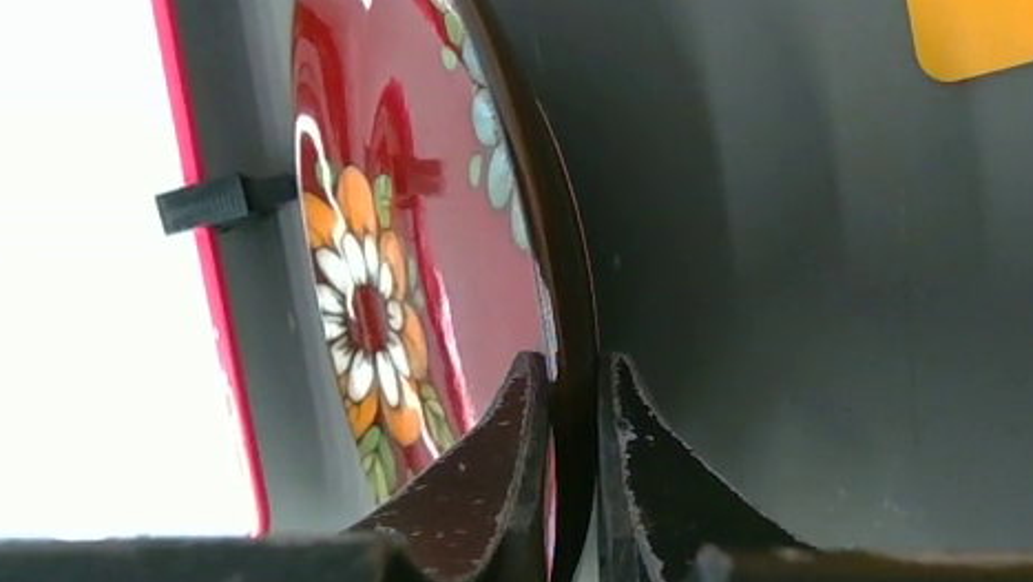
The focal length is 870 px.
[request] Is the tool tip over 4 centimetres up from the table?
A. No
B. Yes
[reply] A
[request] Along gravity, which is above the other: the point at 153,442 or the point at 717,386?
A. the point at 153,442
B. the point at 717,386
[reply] A
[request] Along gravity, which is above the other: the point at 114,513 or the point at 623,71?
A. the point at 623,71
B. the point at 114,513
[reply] B
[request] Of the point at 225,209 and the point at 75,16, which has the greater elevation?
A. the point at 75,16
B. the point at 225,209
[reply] A
